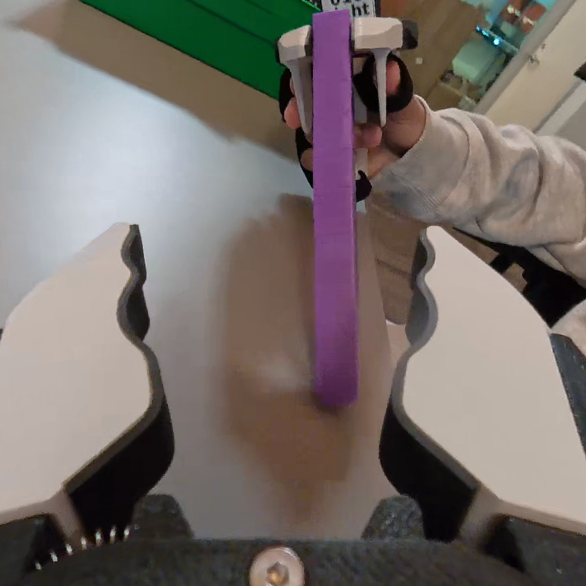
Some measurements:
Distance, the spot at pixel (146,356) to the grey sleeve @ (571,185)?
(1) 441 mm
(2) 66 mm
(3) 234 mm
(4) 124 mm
1

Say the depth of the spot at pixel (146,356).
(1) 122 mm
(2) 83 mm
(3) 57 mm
2

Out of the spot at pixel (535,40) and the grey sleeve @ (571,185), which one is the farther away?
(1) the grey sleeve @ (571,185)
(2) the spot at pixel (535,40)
2

